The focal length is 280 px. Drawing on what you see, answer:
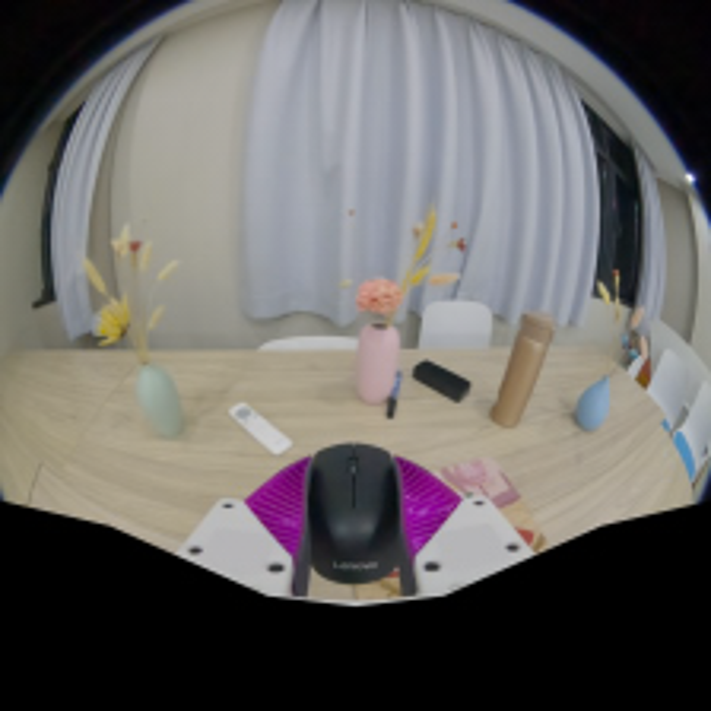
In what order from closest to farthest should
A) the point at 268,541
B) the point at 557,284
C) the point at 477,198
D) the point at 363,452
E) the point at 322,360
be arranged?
1. the point at 268,541
2. the point at 363,452
3. the point at 322,360
4. the point at 477,198
5. the point at 557,284

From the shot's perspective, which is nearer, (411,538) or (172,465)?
(411,538)

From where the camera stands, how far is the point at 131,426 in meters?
0.380

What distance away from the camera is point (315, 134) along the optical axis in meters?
0.705

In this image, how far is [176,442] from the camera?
1.235ft

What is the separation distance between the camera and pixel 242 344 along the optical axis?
109.7 centimetres

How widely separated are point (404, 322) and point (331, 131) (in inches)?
31.50

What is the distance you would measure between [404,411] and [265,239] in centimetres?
71.3

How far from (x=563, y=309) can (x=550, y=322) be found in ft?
3.556

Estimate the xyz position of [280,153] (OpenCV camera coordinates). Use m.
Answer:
(-0.248, -0.663, 0.715)

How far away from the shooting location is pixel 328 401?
511mm

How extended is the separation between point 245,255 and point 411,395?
2.369 ft

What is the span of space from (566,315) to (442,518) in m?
1.526

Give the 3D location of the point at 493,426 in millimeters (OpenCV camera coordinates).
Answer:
(256, 135, 460)

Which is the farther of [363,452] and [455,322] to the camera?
[455,322]

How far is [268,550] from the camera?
69 millimetres

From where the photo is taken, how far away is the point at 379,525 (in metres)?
0.101

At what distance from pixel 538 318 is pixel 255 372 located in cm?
55.4

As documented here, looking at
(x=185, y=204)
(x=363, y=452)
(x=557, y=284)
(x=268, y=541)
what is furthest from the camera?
(x=557, y=284)

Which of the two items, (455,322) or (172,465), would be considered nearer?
(172,465)

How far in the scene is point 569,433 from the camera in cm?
42.8

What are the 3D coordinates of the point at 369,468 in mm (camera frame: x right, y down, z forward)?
(7, 56, 129)

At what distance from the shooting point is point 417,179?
2.478 ft
